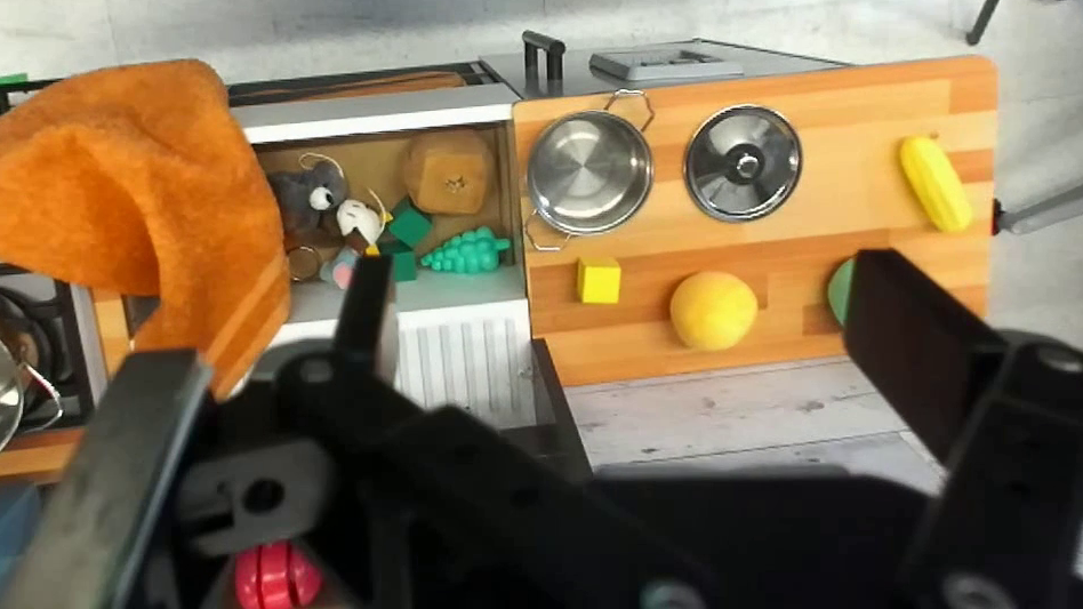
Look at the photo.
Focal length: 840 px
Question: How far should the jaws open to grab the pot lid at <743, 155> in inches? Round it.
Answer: It's about 4 inches across.

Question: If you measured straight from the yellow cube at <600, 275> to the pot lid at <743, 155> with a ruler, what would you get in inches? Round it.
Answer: Around 6 inches.

